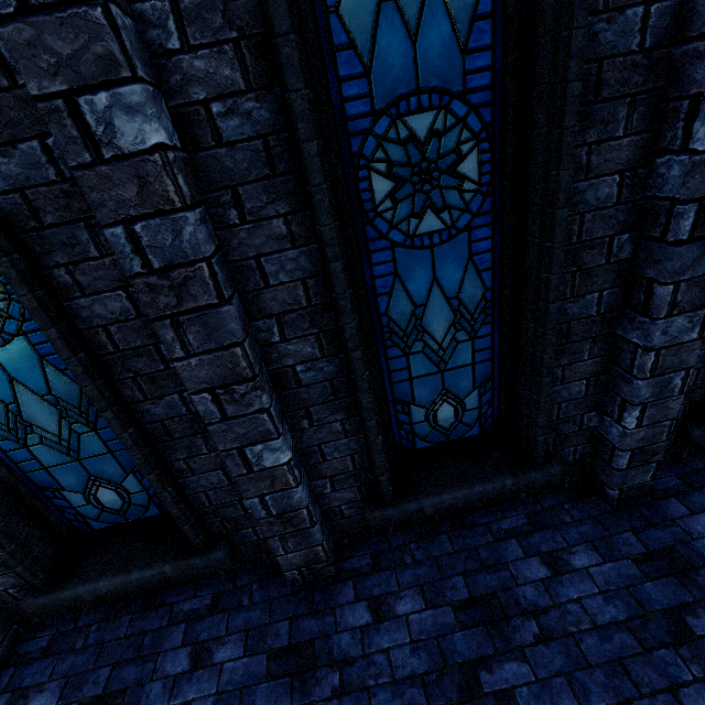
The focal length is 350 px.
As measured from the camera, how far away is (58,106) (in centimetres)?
141

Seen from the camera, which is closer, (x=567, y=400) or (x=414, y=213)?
(x=414, y=213)

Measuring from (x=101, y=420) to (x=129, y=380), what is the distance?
2.23 feet

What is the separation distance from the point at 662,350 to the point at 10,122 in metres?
3.95

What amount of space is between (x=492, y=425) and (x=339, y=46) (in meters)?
3.02

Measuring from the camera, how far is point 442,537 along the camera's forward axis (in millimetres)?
3305

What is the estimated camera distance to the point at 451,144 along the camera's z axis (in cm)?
212

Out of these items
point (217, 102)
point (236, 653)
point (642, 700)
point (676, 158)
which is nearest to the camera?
point (217, 102)

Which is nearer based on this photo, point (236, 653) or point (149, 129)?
point (149, 129)

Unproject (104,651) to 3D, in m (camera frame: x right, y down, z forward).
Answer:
(-2.13, 2.57, 3.02)

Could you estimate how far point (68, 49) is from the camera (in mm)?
1332

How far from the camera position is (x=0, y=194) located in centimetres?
174

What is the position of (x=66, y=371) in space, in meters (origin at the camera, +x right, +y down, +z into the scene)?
(-2.00, 0.13, 2.46)

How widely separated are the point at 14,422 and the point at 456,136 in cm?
363

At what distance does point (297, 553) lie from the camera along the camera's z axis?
9.71ft

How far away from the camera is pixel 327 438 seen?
9.07ft

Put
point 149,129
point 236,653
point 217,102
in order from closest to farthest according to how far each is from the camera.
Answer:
1. point 149,129
2. point 217,102
3. point 236,653

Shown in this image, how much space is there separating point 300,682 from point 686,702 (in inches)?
97.5

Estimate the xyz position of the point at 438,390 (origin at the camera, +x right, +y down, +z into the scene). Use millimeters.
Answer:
(734, 322, 2990)

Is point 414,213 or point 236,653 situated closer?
point 414,213

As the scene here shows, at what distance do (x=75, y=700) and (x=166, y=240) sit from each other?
144 inches

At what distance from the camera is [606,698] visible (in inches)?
87.4

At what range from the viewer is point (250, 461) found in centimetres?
241
